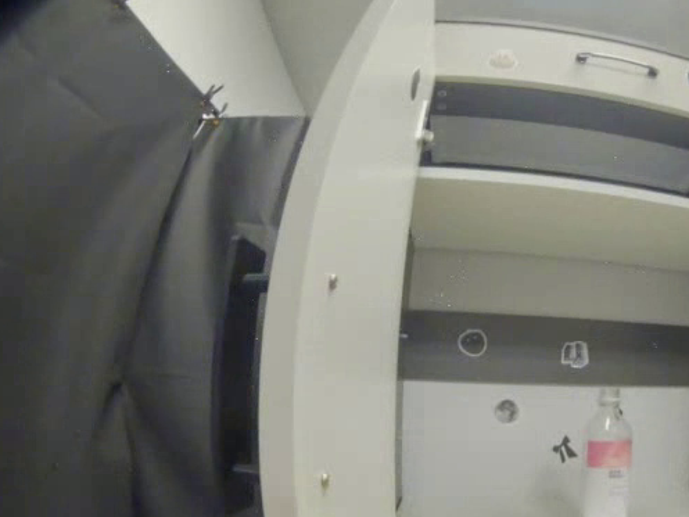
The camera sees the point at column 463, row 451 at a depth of 613 mm.
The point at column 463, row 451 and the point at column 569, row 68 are 678 mm apart.
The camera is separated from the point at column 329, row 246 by 225 mm.
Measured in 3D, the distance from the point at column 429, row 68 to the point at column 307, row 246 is 395 mm.
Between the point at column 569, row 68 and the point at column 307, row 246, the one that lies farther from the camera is the point at column 569, row 68.
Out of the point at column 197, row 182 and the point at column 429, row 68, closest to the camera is the point at column 429, row 68.
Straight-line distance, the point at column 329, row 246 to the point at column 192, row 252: 963 mm.
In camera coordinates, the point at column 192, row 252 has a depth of 1105 mm.
